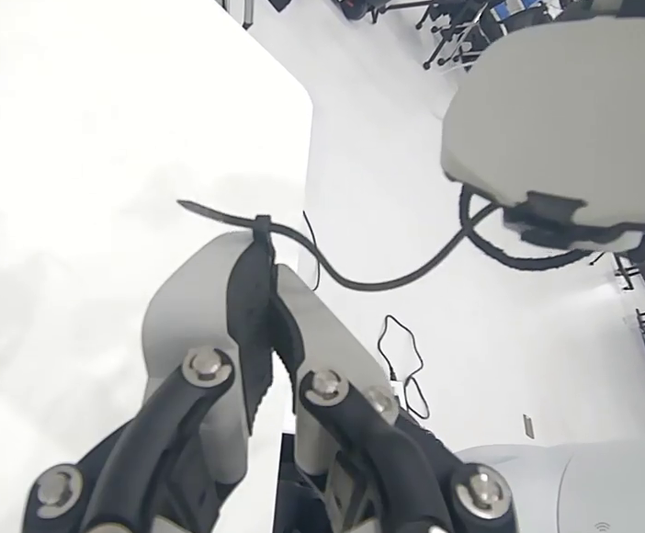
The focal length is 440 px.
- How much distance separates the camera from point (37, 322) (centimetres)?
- Looks like 25.3 centimetres.
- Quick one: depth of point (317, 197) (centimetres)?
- It's roughly 190.8 centimetres from the lens.
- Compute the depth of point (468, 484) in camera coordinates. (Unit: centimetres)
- Its depth is about 7.7 centimetres.
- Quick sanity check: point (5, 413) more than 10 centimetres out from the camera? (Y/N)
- Y
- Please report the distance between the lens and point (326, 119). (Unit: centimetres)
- 215.0 centimetres or so.
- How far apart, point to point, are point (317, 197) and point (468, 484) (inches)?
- Around 73.3 inches, point to point.
